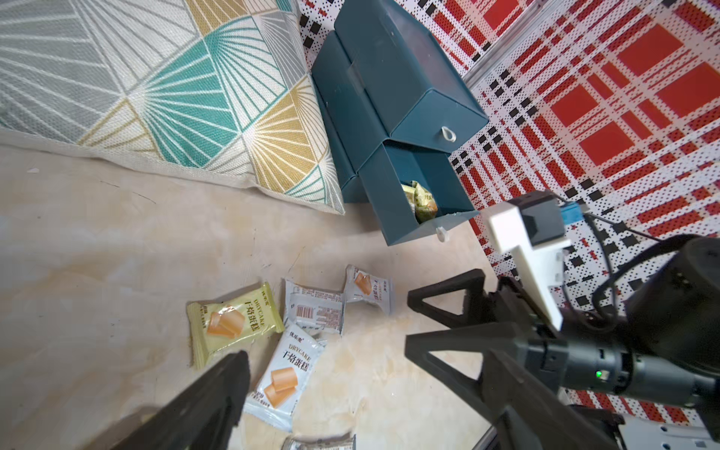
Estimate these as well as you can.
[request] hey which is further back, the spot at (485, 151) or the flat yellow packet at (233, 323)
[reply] The spot at (485, 151)
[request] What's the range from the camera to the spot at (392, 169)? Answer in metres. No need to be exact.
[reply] 0.32 m
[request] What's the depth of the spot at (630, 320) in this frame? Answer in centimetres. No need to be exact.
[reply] 19 cm
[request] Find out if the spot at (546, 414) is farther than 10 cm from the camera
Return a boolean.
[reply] False
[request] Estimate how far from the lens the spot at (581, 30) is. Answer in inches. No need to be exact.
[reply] 24 in
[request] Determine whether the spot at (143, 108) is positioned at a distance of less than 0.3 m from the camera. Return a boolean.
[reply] True
